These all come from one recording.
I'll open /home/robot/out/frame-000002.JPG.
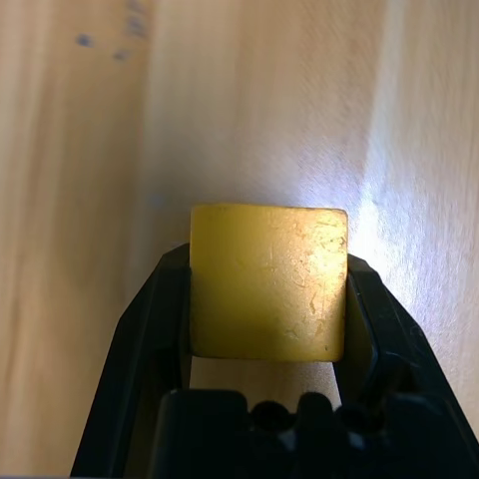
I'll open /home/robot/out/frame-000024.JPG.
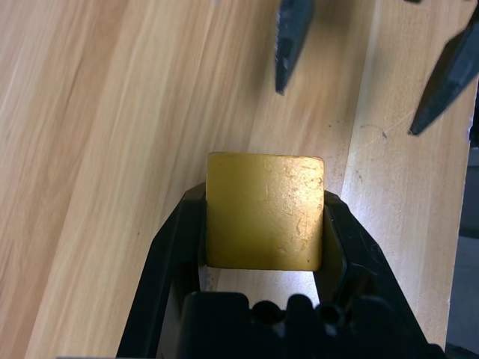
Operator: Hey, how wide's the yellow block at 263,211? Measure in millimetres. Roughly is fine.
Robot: 39 mm.
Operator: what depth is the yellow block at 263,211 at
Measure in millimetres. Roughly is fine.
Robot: 99 mm.
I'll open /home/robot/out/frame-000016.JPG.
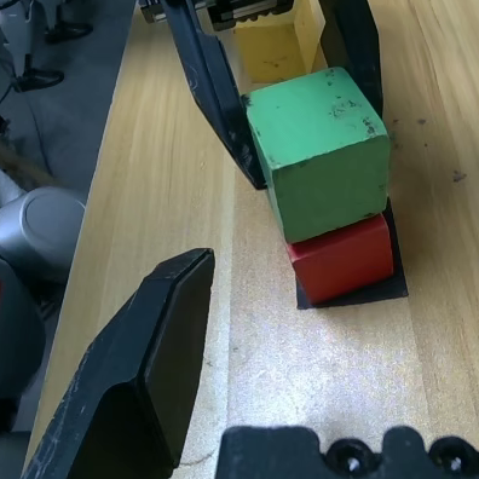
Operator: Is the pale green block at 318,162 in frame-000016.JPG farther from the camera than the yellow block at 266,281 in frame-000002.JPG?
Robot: Yes.
